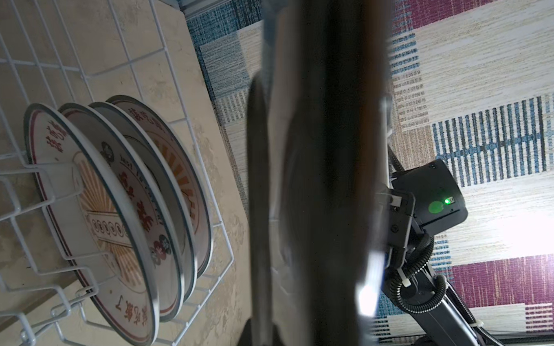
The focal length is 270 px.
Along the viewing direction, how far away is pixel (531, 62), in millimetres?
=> 560mm.
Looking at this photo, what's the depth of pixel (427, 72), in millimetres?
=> 614mm.
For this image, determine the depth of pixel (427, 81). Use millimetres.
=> 618mm.
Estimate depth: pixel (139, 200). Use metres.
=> 0.189m.
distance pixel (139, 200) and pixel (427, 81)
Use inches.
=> 25.6in.
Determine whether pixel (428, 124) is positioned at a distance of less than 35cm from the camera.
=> No.
